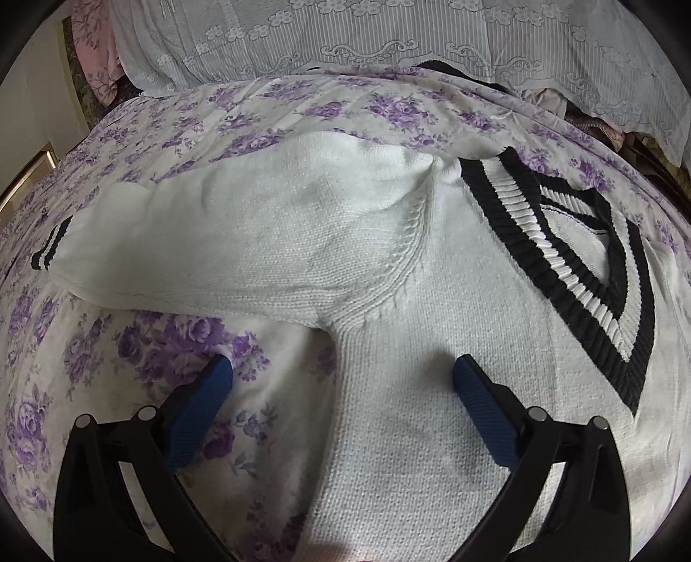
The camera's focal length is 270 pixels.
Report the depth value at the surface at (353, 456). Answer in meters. 0.082 meters.
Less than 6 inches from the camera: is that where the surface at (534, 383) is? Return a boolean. True
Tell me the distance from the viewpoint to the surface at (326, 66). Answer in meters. 0.383 meters.
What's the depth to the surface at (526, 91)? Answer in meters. 0.281 meters.
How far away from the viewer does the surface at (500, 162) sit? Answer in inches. 7.5 inches.
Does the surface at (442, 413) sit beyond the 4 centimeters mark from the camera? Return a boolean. True
